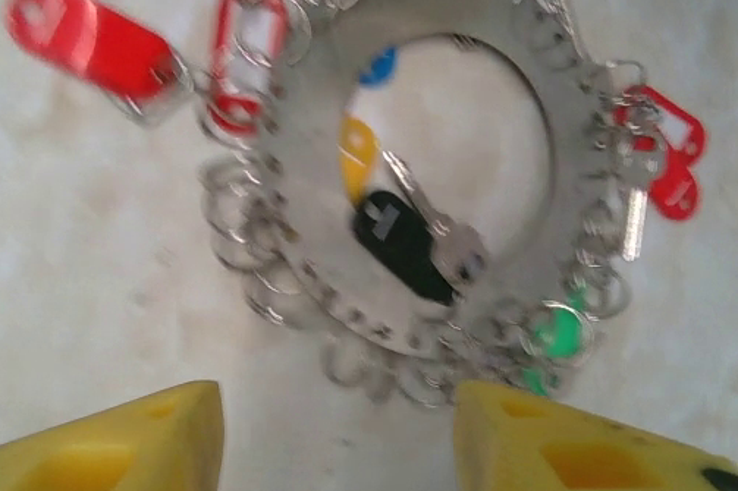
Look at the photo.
If a visual-servo error is the silver key near column 458, row 251's pixel position minus the red plastic tag near column 57, row 24's, does the x part of that error point left or right?
right

To approach the silver key near column 458, row 251 from the side away from the red plastic tag near column 57, row 24, do I come in from the right or left, in the camera view?
right

Going from the top of the image toward the bottom, which do you get to later: the red plastic tag near column 57, row 24 or the yellow tag near column 357, row 141?
the yellow tag

